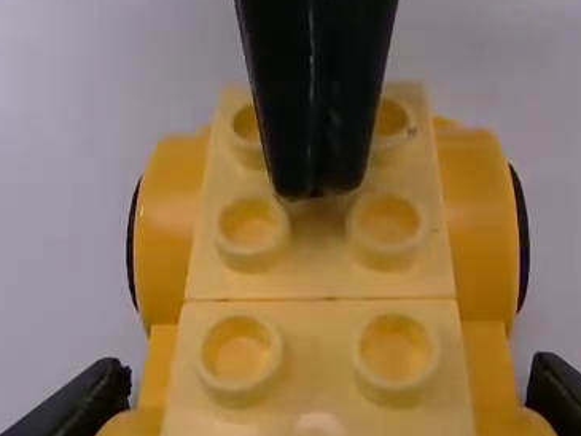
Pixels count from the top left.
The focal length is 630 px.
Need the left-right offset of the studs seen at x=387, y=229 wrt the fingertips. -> 0.7 centimetres right.
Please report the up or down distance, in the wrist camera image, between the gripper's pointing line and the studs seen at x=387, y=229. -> 3.1 centimetres up.
